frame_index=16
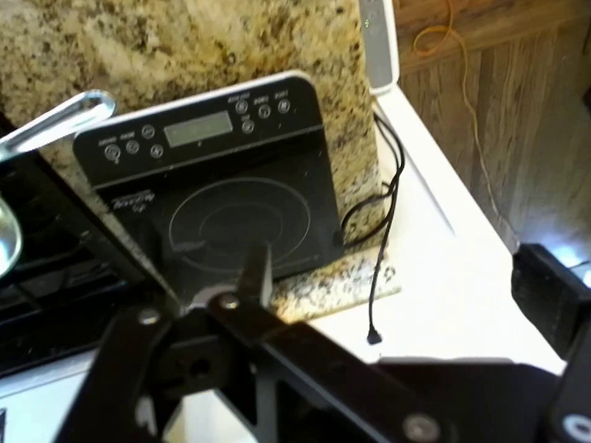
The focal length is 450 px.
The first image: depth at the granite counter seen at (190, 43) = 53.9 centimetres
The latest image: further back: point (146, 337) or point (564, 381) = point (146, 337)
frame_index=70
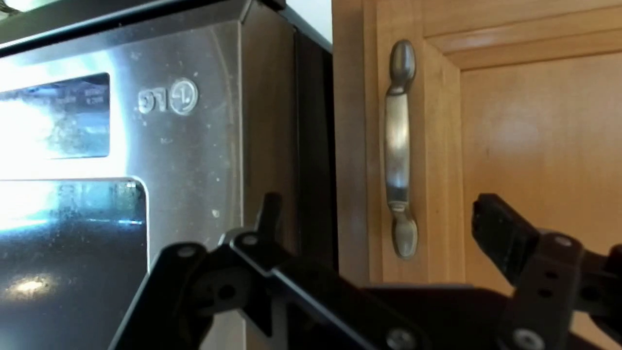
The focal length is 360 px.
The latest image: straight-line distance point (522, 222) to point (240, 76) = 13.8 centimetres
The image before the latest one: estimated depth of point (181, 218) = 60.7 centimetres
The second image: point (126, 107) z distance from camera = 20.1 centimetres
